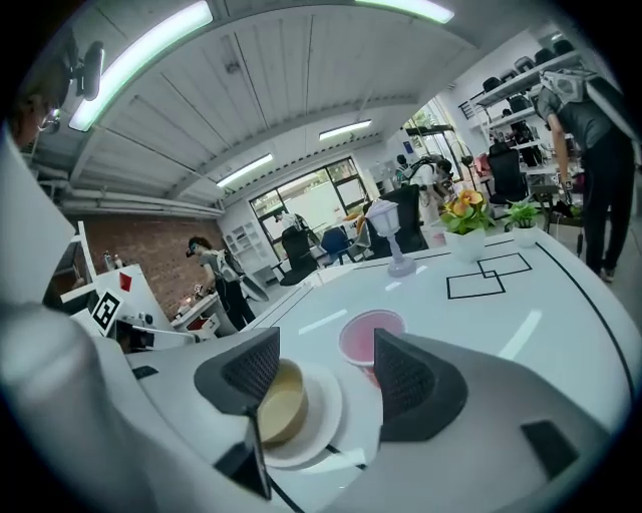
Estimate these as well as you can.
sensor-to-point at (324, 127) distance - 8.8 feet.
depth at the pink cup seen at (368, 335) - 0.5 feet.
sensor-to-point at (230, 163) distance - 8.0 feet.
